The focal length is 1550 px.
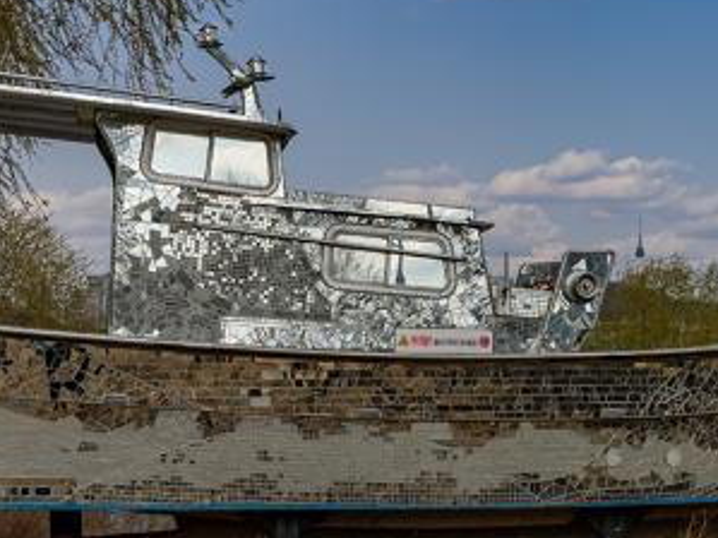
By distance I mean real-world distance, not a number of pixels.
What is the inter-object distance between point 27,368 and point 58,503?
46.0 inches

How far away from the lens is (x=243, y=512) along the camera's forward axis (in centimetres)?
1372

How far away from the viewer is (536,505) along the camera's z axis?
1378 centimetres

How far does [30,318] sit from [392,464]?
51.8ft

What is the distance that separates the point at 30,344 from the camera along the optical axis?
1347 centimetres

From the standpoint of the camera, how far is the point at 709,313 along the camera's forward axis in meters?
44.4

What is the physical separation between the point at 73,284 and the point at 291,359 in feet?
58.3

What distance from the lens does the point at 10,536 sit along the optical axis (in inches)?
814

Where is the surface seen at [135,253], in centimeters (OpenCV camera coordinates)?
(-199, -14, 1416)

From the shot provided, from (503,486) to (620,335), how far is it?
30.8 metres

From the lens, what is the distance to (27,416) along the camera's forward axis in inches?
532

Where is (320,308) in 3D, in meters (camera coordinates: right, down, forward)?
(-0.34, 0.36, 14.28)

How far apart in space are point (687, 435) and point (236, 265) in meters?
4.35

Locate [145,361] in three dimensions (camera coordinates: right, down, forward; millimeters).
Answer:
(-1801, 779, 13420)

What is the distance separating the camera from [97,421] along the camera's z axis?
533 inches

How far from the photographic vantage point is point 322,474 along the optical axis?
44.6 ft

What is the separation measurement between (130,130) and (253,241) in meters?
1.50

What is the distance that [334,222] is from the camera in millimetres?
14387
